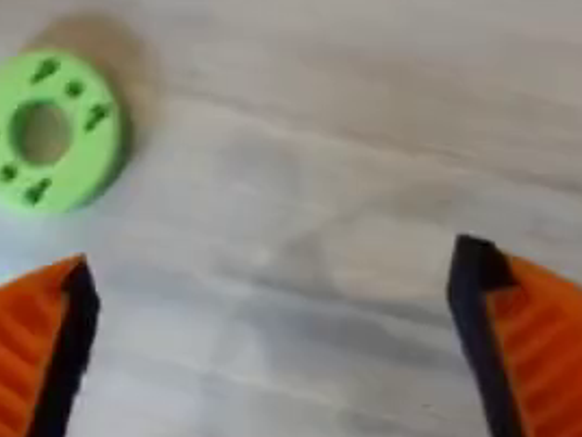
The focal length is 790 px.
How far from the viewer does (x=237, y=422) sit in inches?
18.01

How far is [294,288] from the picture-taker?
18.21 inches

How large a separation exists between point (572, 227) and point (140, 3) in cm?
28.4

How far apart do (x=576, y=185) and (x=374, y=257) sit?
0.398 ft

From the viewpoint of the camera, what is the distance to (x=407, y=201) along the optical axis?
1.525 feet

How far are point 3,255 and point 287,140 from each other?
7.20 inches

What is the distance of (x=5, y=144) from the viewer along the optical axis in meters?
0.45

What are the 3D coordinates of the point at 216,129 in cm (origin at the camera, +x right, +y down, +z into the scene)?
(-4.5, -5.2, 47.0)

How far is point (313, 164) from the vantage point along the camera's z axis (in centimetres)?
46.8

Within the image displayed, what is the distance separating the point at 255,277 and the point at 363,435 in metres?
0.11

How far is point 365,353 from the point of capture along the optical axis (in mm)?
459

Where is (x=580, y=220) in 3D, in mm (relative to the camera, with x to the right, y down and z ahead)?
(165, 2, 462)

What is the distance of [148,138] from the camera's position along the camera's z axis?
470 millimetres

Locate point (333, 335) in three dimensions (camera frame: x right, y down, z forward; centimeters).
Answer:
(2.4, 6.8, 46.0)

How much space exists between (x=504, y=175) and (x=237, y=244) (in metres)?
0.16

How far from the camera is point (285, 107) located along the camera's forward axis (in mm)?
470

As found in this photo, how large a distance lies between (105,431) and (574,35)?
35.6 cm

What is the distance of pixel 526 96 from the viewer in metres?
0.47
